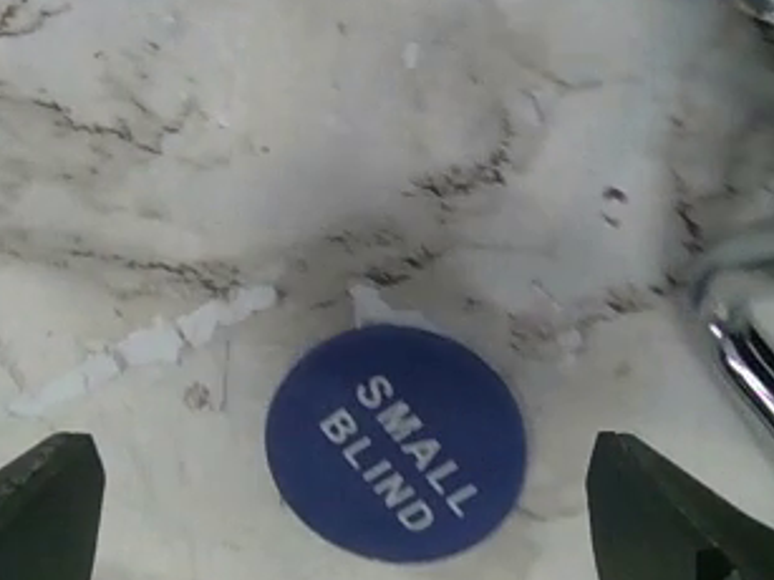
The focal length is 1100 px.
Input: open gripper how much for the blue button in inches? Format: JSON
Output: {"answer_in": 1.9}
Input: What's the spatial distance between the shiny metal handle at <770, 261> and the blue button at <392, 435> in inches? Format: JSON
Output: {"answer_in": 2.8}
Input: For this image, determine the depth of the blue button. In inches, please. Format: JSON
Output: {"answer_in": 7.7}
